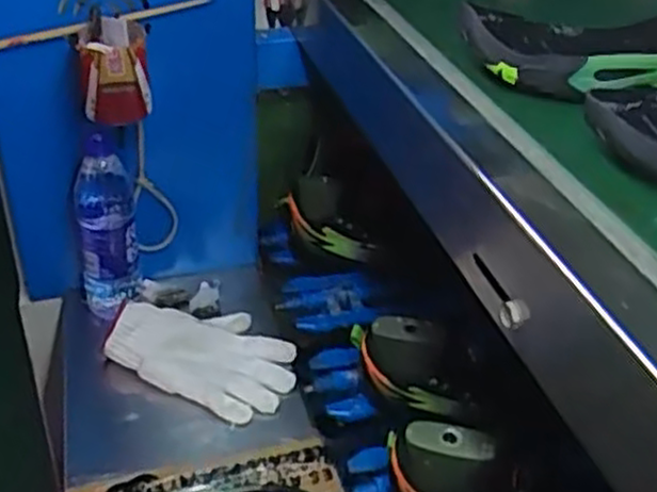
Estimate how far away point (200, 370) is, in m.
0.810
